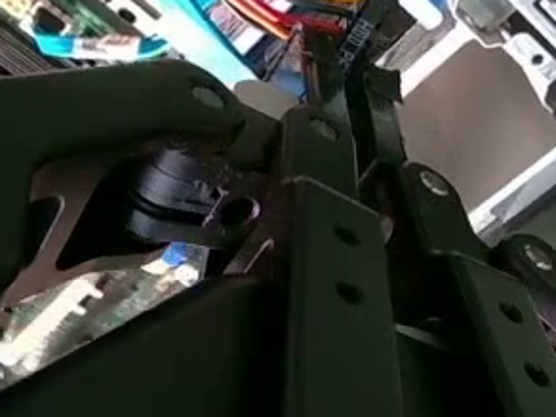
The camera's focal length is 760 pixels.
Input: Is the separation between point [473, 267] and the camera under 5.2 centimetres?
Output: nope
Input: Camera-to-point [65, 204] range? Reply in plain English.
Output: 9.5 centimetres.
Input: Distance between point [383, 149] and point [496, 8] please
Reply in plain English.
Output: Estimated: 8.2 centimetres.
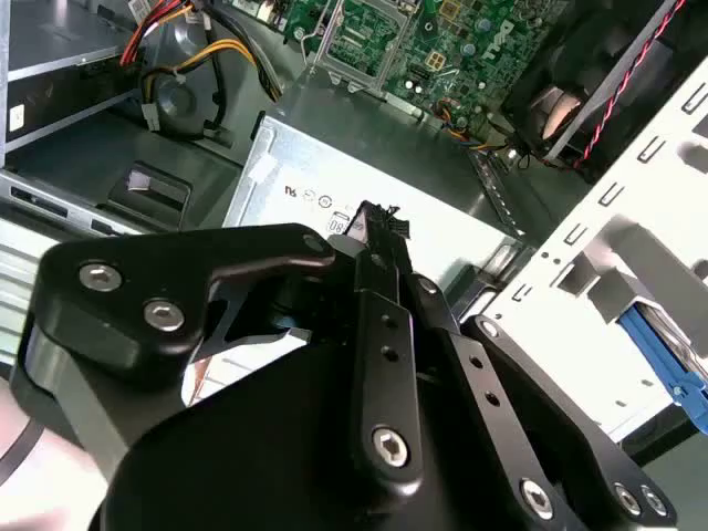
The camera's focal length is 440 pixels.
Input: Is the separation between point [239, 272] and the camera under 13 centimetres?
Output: yep
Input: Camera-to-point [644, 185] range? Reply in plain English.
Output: 35.4 centimetres.
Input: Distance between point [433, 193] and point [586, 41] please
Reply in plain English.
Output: Estimated: 10.1 centimetres.
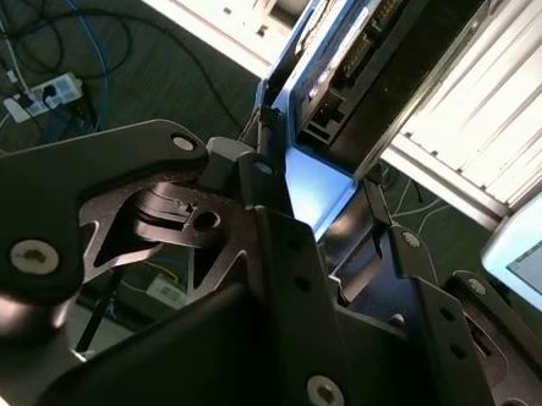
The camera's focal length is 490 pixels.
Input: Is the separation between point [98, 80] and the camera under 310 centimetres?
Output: yep
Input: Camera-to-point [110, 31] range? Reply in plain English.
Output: 130.4 centimetres.
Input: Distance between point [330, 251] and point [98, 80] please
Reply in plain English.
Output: Estimated: 138.1 centimetres.
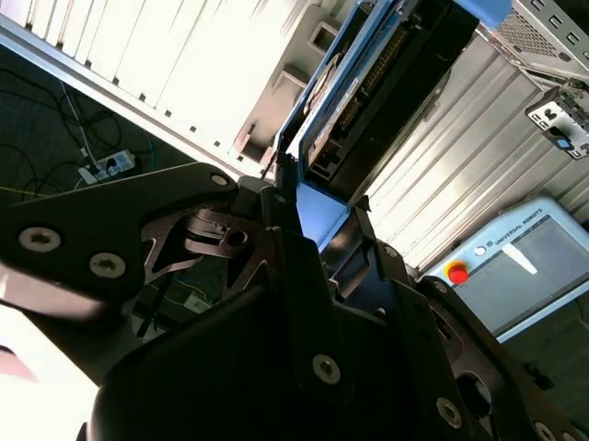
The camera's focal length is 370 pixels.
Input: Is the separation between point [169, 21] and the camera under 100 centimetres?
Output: yep
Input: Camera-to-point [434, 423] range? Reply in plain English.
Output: 6.7 centimetres.
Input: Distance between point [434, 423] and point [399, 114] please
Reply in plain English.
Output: Estimated: 9.6 centimetres.
